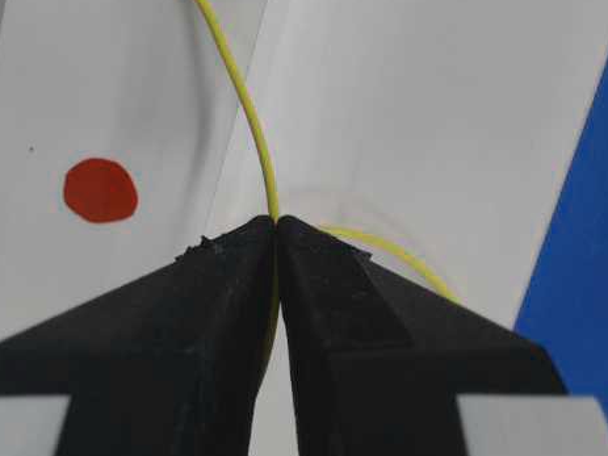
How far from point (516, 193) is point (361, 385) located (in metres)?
0.150

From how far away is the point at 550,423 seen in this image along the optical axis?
6.9 cm

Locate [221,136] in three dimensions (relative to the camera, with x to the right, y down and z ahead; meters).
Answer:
(-0.019, -0.021, 0.187)

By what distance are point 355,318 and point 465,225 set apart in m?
0.127

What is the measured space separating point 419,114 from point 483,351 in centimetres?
13.3

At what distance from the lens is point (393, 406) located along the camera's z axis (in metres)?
0.071

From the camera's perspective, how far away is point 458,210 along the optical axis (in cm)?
21.3

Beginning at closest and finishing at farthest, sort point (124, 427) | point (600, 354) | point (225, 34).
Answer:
point (124, 427) → point (225, 34) → point (600, 354)

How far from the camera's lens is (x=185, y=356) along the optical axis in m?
0.075

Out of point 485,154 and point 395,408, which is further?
point 485,154

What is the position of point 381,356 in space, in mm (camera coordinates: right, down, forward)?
(7, 12, 77)

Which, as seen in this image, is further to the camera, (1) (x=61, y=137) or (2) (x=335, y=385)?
(1) (x=61, y=137)

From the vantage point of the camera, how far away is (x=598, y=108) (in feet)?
0.725

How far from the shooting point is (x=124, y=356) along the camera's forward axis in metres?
0.075

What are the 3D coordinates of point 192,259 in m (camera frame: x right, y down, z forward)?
(-0.016, 0.005, 0.120)

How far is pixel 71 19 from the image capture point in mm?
176

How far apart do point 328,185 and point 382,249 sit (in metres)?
0.022

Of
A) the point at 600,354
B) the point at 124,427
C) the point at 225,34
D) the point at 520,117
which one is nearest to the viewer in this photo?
the point at 124,427

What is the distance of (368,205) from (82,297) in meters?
0.073

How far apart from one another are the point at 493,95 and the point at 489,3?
0.022 meters

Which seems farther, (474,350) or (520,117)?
(520,117)

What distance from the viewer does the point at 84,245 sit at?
0.624ft

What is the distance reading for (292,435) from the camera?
228 millimetres
